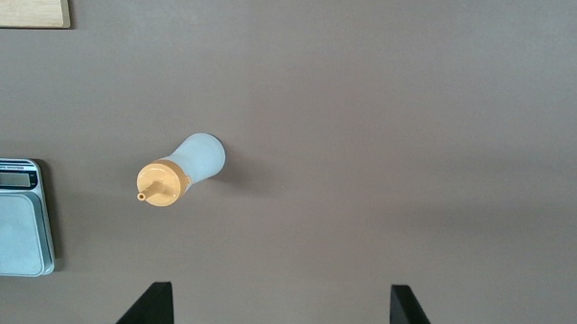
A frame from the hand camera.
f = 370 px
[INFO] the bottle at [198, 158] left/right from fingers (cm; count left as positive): 13.2
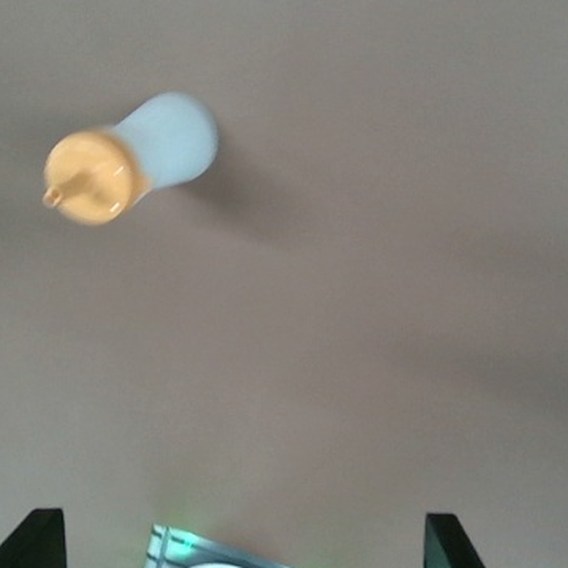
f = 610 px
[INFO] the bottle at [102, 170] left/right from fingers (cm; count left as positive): 9.6
